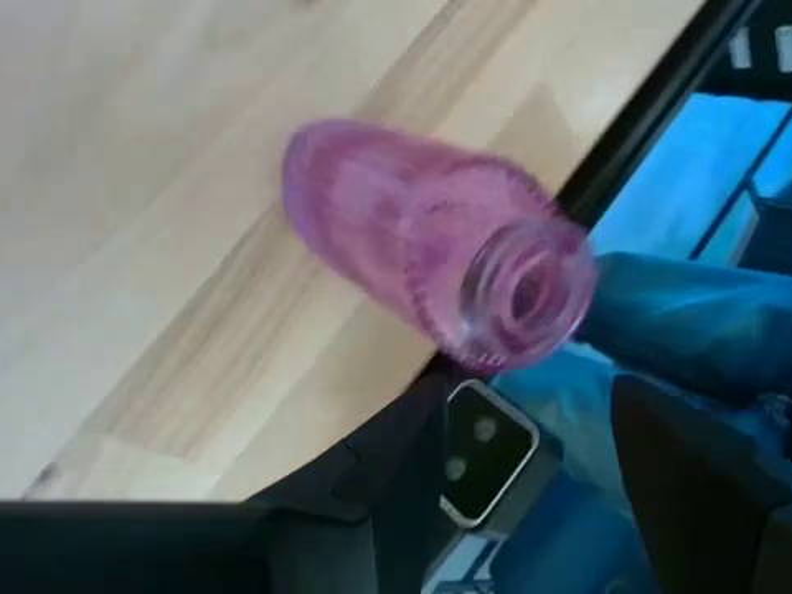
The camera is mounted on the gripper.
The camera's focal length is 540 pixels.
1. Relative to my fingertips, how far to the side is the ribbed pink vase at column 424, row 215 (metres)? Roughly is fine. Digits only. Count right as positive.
-0.02
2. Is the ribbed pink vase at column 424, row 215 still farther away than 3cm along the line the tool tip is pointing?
Nope.
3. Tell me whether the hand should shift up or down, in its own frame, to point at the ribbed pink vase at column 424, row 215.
up
